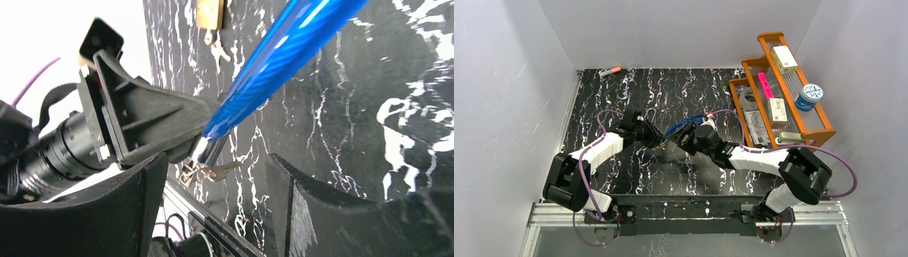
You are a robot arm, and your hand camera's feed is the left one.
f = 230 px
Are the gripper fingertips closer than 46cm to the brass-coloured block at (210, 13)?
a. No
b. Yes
b.
